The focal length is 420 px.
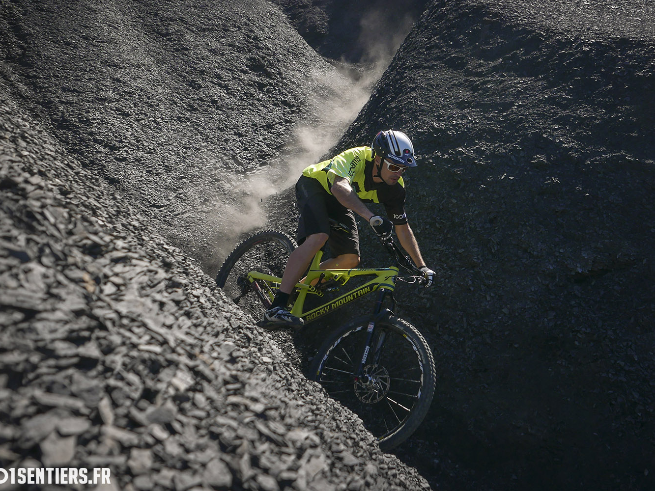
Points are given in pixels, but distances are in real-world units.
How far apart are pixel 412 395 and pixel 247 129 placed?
7484mm

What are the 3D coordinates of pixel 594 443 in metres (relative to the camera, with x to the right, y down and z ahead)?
(2.64, 1.96, 4.11)

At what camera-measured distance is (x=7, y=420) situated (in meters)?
1.78

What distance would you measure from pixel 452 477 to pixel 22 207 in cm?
454

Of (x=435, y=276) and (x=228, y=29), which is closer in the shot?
(x=435, y=276)

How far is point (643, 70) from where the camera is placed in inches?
221

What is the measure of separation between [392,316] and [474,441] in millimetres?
1639

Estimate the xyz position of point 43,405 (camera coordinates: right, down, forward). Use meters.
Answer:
(-1.30, 0.73, 1.90)

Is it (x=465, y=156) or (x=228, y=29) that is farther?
(x=228, y=29)

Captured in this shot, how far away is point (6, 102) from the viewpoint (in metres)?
4.00

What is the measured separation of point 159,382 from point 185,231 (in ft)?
16.6

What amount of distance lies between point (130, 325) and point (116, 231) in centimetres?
98

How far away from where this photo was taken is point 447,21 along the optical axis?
8418 millimetres

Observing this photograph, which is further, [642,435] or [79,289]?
[642,435]

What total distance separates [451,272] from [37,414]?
4569 millimetres

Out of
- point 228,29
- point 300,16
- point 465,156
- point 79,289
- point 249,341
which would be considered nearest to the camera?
point 79,289

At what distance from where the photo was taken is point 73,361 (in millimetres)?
2153

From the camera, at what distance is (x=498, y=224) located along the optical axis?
5317mm

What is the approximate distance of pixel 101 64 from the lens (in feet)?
30.7

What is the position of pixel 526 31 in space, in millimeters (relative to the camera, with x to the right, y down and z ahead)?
(3378, -3641, 7065)

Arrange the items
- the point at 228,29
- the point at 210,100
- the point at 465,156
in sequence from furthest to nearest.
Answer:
the point at 228,29 > the point at 210,100 > the point at 465,156

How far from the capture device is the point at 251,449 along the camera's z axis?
7.85ft

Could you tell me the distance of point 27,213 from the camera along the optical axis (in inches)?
105
